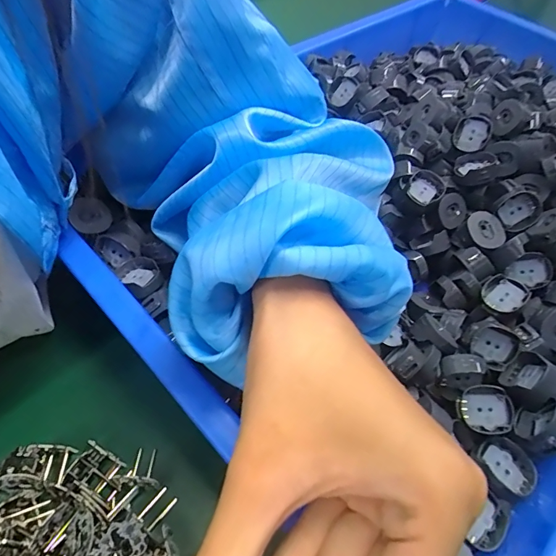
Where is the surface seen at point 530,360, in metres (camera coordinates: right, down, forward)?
(0.143, 0.047, 0.228)

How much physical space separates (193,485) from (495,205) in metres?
0.265

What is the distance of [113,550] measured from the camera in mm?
188

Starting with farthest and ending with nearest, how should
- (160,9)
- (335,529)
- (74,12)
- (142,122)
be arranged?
1. (142,122)
2. (160,9)
3. (74,12)
4. (335,529)

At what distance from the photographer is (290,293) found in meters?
0.144

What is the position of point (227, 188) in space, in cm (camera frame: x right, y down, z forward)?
(-2.4, -4.2, 18.8)

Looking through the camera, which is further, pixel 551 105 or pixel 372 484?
pixel 551 105

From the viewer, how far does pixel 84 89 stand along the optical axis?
19.5cm

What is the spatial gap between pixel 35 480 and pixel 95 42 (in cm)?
21.6

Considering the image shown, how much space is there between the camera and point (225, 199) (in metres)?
0.190

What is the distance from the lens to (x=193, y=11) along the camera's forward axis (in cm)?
18.3

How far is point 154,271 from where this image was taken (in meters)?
0.255

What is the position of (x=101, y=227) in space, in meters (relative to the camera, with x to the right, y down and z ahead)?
(-0.118, -0.034, 0.270)

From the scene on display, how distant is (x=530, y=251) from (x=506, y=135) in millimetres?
95

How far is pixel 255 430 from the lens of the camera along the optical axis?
4.61 inches

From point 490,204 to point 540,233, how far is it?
0.036 metres

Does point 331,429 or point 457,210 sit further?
point 457,210

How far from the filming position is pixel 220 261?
0.435 ft

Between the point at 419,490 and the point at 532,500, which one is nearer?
the point at 419,490

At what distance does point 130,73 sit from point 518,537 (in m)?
0.290

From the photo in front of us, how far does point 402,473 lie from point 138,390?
0.198 m

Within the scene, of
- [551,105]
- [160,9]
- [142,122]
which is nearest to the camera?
[160,9]

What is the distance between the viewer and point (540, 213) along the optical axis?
0.888 feet
